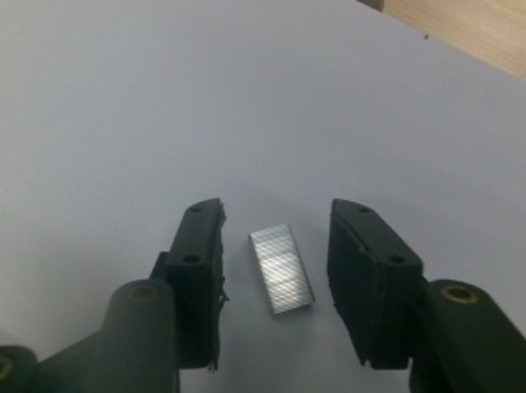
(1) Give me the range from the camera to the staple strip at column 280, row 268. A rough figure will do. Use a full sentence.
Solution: From where the picture was taken, the staple strip at column 280, row 268 is about 4 inches away.
